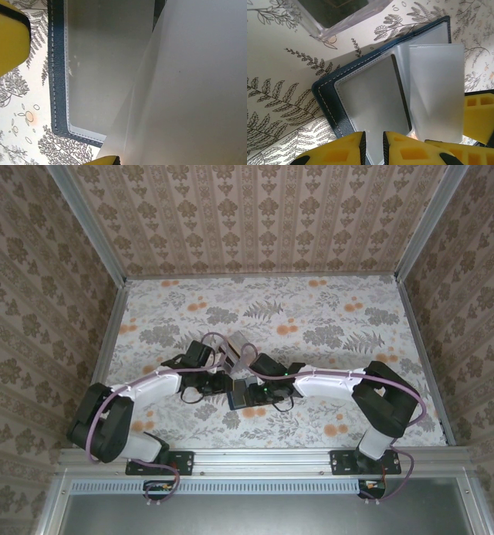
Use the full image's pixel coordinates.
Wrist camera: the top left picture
Is the gap between the fingertips and the translucent sleeve near (222, 64) smaller than 10 cm?
A. Yes
B. No

A.

